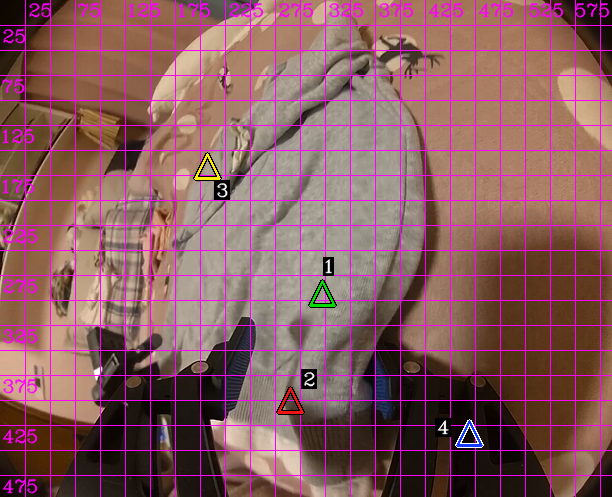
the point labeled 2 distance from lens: 10 centimetres
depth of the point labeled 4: 4 centimetres
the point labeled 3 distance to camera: 42 centimetres
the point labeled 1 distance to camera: 13 centimetres
